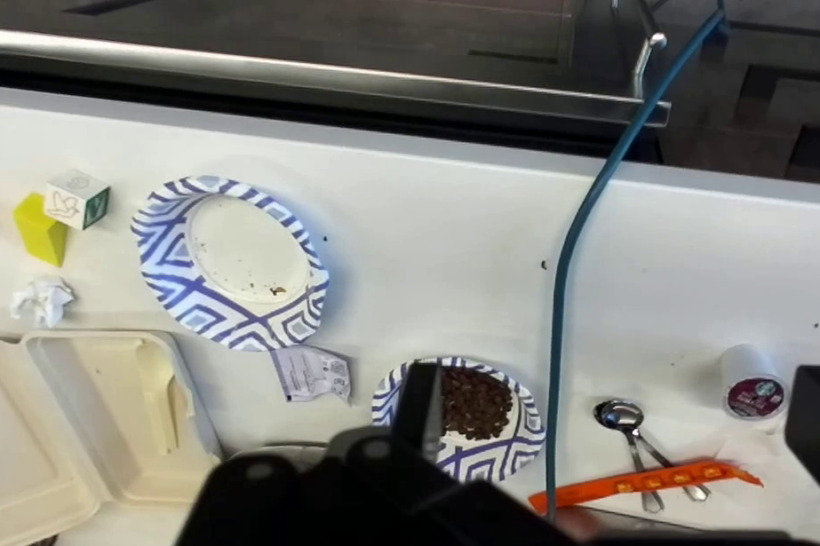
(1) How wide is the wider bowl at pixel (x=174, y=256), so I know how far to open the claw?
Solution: 5.9 in
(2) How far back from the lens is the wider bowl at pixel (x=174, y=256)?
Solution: 20.4 in
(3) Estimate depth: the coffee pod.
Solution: 19.0 in
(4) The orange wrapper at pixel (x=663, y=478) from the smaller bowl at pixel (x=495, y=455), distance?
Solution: 6.0 in
